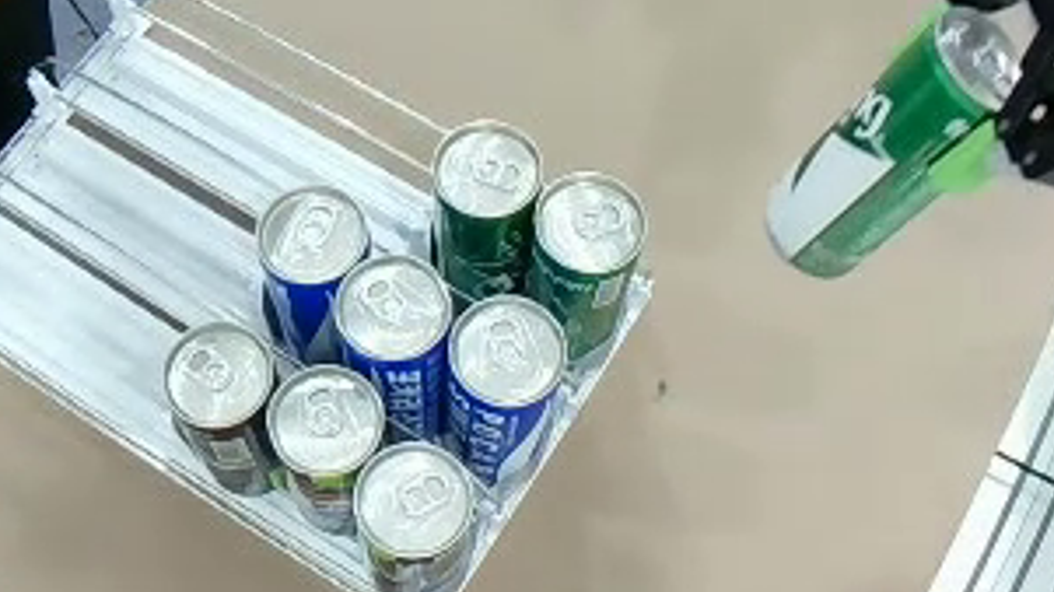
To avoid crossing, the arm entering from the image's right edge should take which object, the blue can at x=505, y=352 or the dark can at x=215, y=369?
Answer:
the blue can
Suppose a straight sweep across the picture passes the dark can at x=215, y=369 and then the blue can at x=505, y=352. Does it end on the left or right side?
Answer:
right
